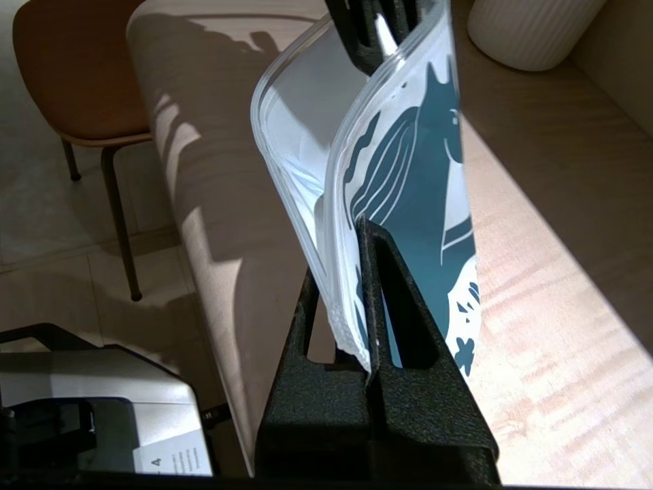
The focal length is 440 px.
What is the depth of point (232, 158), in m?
0.271
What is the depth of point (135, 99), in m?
0.695
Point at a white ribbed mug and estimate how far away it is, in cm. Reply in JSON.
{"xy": [524, 31], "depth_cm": 34.1}
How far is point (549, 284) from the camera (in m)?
0.253
